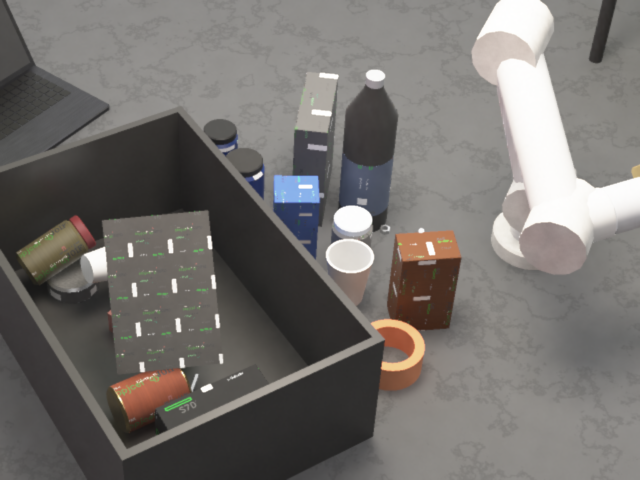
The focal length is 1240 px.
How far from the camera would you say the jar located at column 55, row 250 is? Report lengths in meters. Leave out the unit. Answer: 1.98
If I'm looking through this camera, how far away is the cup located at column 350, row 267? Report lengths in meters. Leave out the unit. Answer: 2.07
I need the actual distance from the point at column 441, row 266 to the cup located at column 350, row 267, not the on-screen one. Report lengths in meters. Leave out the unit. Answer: 0.20
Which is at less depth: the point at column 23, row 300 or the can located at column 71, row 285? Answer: point at column 23, row 300
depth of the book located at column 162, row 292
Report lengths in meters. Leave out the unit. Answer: 1.84
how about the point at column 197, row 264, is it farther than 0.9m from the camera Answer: yes
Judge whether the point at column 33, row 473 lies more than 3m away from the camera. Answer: no
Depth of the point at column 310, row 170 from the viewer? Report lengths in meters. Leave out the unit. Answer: 2.11
